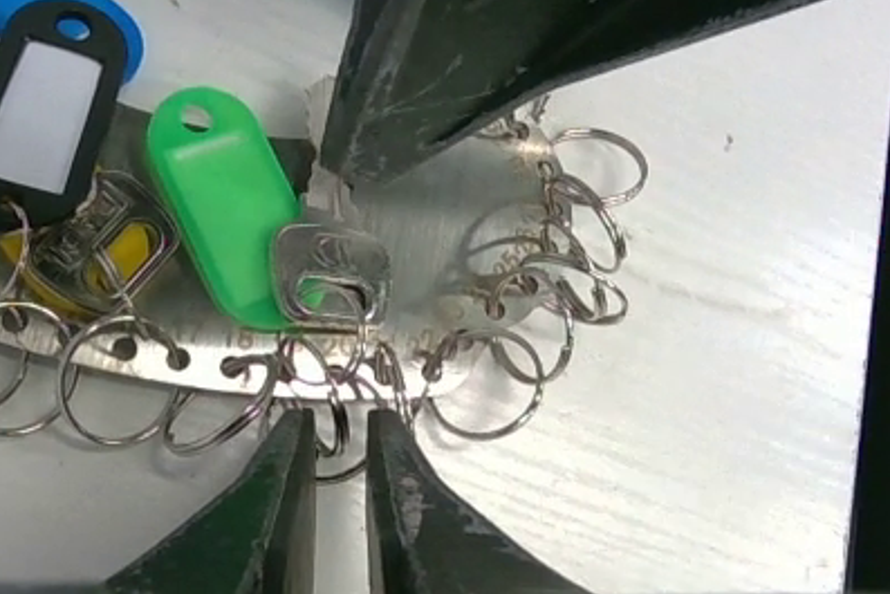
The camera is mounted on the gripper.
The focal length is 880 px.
Q: Which vertical line of a 3x3 composition grid lies farther from the green-tagged key @ (227, 191): left or right?
(A) left (B) right
A: (B)
Q: Is it true that the green-tagged key @ (227, 191) is anywhere but the right half of the image?
(A) yes (B) no
A: (A)
